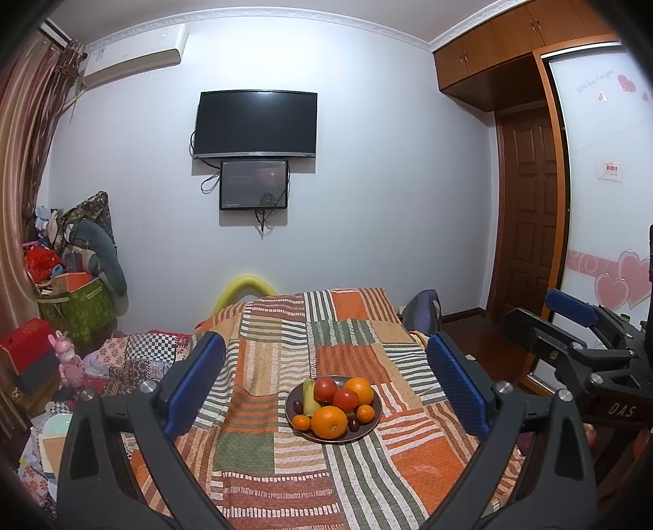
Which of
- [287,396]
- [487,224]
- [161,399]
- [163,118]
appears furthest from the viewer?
[487,224]

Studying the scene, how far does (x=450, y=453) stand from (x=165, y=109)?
1991 millimetres

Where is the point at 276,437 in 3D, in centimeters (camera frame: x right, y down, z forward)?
(-9.3, 32.1, 37.5)

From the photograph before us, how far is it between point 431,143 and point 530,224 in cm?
108.7

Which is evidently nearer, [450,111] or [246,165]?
[246,165]

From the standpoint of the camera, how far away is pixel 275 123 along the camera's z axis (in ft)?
4.234

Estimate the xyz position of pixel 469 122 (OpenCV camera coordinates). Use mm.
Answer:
(1283, -1275, 1735)

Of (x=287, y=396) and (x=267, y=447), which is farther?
(x=287, y=396)

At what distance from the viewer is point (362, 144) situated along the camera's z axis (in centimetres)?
153.4

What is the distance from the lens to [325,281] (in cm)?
166.1

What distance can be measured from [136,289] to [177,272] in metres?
0.348

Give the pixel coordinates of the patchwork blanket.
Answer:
[285, 350]

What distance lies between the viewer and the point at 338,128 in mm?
1469

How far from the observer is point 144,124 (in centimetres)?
110.0

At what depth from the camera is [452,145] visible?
1729 millimetres

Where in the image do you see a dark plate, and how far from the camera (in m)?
[365, 427], 0.397 m

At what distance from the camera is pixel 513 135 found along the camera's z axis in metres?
1.572

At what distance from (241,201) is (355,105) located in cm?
99.8

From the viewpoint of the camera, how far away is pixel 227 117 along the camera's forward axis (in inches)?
47.28
